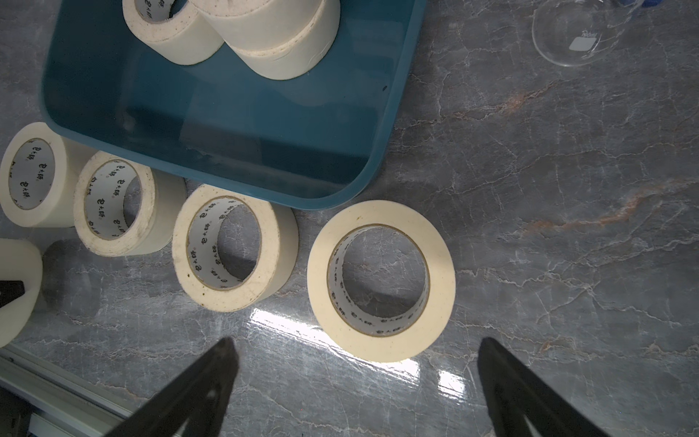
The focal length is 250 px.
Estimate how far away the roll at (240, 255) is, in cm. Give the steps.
Actual span ≈ 11.9 cm
Edge pixels: (173, 237), (292, 270)
Apparent span = sqrt((292 - 173)^2 + (270 - 237)^2) = 123 px
Distance = focal length * actual span / apparent span = 250 * 11.9 / 123 = 24.2 cm
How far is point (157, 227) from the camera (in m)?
0.258
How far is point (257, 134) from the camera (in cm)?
26.1
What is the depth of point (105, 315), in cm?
29.9
